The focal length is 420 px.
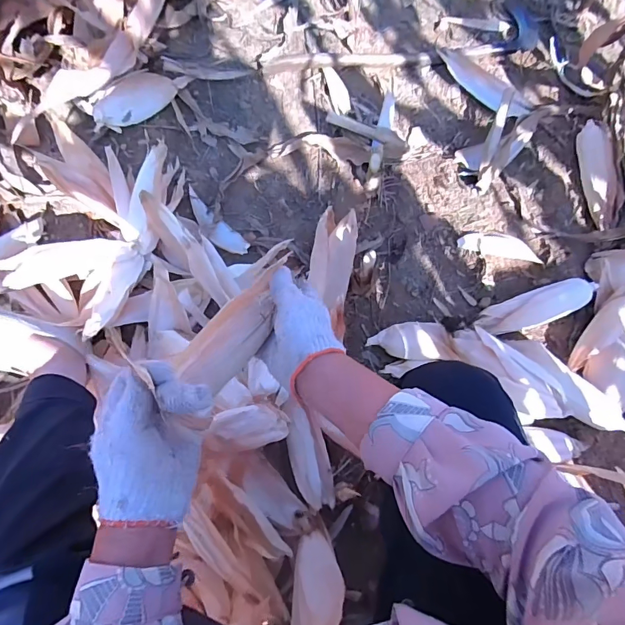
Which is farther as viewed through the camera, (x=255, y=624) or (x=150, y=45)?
(x=150, y=45)

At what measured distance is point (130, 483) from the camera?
32.0 cm

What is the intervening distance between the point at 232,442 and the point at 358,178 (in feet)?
1.784

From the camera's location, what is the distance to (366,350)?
76.2 centimetres

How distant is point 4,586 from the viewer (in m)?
0.327

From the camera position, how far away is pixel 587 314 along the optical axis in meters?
0.764

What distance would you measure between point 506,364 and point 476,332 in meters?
0.066

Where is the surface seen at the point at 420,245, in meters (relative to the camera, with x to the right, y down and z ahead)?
(0.206, -0.129, 0.812)

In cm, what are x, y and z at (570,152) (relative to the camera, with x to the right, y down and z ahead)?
(51.1, -31.7, 83.9)

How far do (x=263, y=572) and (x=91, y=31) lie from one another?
0.980 metres

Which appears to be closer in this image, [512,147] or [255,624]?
[255,624]

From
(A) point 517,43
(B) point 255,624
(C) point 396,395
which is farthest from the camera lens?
(A) point 517,43

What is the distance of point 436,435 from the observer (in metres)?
0.336

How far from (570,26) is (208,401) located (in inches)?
45.67

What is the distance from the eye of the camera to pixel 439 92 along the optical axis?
90.6 centimetres

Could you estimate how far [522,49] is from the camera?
0.912 meters

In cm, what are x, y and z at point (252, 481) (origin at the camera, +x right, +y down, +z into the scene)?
(-9.3, 26.1, 65.4)

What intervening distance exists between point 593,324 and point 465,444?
0.564 m

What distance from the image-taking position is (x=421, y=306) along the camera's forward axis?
30.82 inches

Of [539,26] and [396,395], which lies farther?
[539,26]

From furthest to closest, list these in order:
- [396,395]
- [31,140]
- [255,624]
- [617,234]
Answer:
[31,140] > [617,234] > [255,624] > [396,395]

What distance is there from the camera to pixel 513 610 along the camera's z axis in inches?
11.17

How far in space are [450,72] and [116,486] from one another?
3.156ft
